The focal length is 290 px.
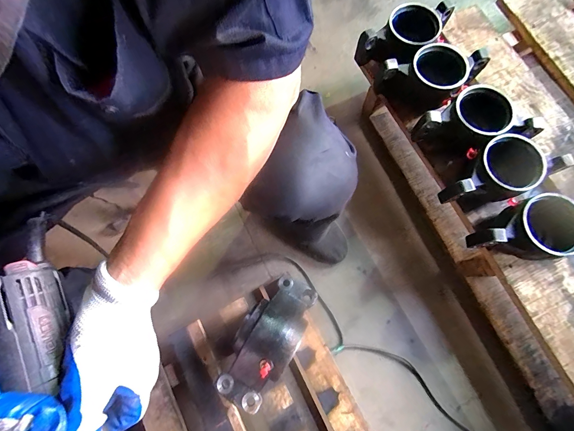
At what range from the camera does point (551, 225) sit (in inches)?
20.68

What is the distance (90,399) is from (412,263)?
68.9cm

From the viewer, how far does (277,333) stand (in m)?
0.47

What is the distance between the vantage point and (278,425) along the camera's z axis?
21.05 inches

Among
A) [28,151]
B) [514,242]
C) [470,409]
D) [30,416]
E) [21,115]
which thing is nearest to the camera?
[30,416]

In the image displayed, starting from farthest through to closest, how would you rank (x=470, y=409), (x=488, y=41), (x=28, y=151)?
(x=488, y=41), (x=470, y=409), (x=28, y=151)

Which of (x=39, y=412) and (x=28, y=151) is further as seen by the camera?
(x=28, y=151)

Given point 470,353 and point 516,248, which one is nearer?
point 516,248

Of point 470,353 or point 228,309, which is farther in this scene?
point 470,353

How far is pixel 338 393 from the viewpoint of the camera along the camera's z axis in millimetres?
547

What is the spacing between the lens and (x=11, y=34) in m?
0.16

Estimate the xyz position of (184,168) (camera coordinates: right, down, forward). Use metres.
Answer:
(-0.082, -0.038, 0.233)

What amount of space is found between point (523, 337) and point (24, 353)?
0.87 meters

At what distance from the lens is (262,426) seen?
2.081 feet

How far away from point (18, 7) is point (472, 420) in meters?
0.90

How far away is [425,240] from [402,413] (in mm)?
391

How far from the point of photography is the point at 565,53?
78.9cm

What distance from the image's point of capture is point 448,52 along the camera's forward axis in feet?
2.09

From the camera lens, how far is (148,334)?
0.886 ft

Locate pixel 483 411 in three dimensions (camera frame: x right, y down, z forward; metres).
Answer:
(0.426, 0.426, 0.635)

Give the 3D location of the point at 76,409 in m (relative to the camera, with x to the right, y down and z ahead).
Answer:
(-0.153, 0.140, 0.209)

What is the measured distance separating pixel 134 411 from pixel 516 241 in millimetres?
647

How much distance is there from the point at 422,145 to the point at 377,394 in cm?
56.7
